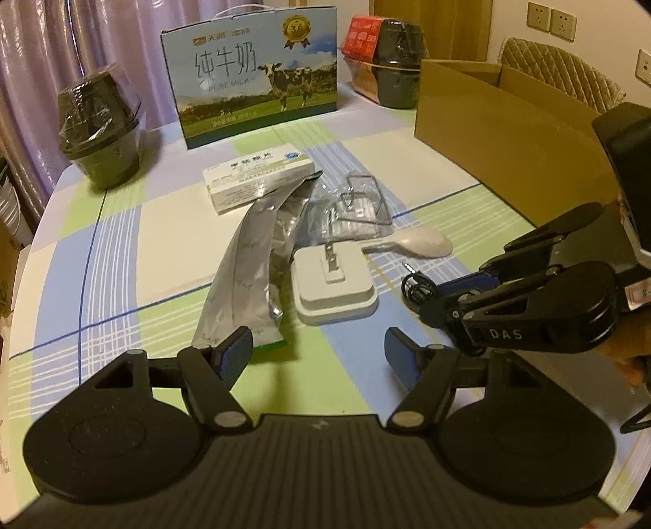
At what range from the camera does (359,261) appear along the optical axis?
233 millimetres

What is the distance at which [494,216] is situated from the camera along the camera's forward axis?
0.995 ft

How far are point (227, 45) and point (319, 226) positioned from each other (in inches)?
12.27

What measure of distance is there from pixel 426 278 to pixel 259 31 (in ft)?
1.317

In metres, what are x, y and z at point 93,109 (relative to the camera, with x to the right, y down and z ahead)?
(-0.292, -0.193, 0.273)

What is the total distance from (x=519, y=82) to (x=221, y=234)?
52.8 centimetres

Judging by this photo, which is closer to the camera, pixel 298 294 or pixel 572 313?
pixel 572 313

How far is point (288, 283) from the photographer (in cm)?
25.2

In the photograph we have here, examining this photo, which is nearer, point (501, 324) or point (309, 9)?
point (501, 324)

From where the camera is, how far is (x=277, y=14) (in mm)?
332

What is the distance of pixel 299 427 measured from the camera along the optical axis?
0.058m

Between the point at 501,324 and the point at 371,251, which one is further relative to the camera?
the point at 371,251

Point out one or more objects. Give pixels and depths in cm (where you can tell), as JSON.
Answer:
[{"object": "white spoon", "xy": [411, 246], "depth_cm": 26.0}, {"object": "white medicine box", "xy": [258, 177], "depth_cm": 31.2}, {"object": "clear plastic case", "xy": [358, 212]}, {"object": "white charger plug", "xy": [334, 291], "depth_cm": 21.5}, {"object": "milk carton", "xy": [261, 77], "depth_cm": 39.9}, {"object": "coiled black audio cable", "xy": [415, 287]}]

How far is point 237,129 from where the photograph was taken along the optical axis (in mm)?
443

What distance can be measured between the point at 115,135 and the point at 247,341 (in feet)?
1.198

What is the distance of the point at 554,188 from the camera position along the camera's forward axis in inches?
9.54

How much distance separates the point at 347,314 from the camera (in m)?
0.220

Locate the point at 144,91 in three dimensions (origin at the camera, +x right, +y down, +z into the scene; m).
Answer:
(-0.754, -0.719, 0.995)
